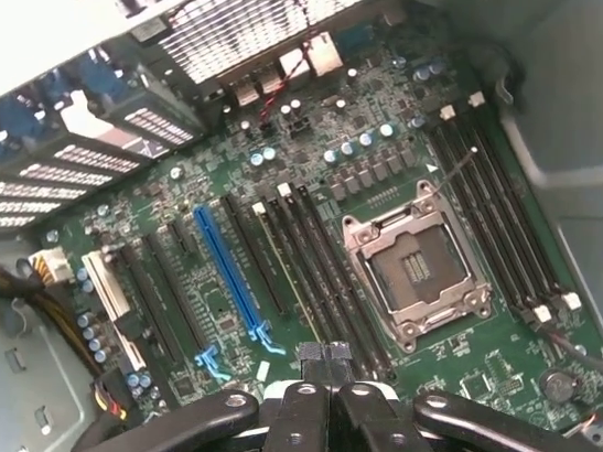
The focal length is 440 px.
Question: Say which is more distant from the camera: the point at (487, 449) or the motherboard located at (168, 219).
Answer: motherboard located at (168, 219)

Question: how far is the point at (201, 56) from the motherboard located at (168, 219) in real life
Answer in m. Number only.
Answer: 0.121

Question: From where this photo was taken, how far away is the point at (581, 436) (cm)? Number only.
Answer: 30.7

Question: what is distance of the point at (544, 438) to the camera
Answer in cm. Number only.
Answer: 8.7

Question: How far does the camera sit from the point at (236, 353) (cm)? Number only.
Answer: 30.7

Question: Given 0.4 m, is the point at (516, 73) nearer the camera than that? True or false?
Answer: true

